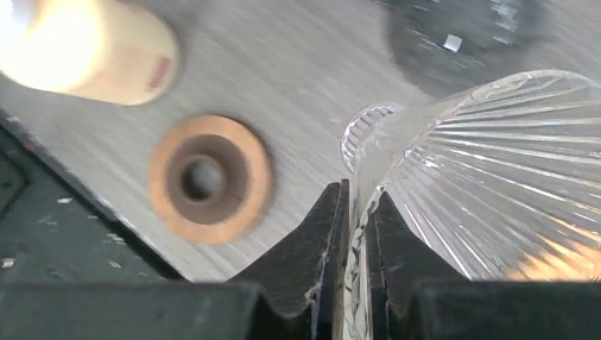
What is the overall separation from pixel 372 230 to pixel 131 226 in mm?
369

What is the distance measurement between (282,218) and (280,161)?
4.5cm

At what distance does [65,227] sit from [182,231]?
4.26 inches

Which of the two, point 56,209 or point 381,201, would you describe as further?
point 56,209

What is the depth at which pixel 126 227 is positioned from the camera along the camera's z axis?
446 millimetres

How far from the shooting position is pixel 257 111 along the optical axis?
41.3cm

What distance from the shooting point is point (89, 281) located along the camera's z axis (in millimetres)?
450

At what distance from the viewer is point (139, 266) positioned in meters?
0.439

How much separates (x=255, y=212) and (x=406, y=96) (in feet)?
0.475

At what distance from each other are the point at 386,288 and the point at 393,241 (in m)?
0.024

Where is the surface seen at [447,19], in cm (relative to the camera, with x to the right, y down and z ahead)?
(8.8, -9.0, 29.3)

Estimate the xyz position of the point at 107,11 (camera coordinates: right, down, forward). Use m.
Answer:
(-0.120, -0.100, 0.332)

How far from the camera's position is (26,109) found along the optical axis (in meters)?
0.463

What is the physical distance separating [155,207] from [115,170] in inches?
2.06

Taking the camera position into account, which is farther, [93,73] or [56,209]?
[56,209]

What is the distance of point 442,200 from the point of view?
19.0 centimetres

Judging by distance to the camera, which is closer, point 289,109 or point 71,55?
point 71,55

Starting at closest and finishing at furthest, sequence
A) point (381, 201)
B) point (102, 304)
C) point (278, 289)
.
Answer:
point (102, 304) → point (278, 289) → point (381, 201)

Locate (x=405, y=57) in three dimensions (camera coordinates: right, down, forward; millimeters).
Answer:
(74, -79, 350)

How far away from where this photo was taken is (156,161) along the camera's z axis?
42.1 cm

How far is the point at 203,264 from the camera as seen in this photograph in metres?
0.427

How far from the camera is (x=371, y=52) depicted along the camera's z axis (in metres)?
0.390

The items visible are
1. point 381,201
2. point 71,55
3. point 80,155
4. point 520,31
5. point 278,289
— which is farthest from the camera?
point 80,155
